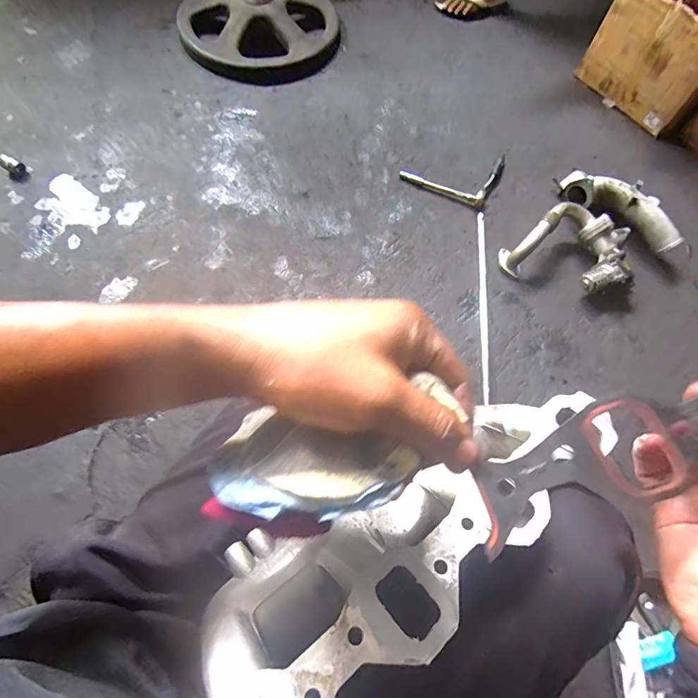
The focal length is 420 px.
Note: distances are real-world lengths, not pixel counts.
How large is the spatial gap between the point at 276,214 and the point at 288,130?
0.313 meters

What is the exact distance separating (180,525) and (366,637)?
7.71 inches

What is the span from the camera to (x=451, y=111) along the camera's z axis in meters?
1.257

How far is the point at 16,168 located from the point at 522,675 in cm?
137.6

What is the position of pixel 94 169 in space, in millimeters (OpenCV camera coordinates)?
(-646, -455, 1066)

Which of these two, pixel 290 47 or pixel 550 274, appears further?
pixel 290 47

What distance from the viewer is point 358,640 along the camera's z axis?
0.819ft

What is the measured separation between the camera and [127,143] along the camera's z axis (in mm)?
1136

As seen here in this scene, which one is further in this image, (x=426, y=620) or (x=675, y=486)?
(x=426, y=620)

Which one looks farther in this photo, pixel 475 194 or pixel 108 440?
pixel 475 194

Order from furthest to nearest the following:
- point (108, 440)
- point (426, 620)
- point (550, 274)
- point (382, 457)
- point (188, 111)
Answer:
point (188, 111) > point (550, 274) > point (108, 440) > point (426, 620) > point (382, 457)

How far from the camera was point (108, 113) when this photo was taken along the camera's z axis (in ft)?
3.993

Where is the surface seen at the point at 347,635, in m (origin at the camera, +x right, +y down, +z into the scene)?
(-0.001, 0.171, 0.251)

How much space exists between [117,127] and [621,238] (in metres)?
1.336

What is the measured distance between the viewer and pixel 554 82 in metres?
1.332

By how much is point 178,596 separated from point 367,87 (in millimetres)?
1325

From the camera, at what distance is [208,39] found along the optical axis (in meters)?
1.228

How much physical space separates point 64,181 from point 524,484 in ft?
4.047

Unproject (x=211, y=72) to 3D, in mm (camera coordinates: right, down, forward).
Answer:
(-402, -806, 1226)

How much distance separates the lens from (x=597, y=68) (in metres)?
1.230

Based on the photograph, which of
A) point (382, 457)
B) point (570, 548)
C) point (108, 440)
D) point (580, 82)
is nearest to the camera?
point (382, 457)

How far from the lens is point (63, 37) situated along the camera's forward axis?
129.3cm

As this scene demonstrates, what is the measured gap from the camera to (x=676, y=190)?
112.5 cm
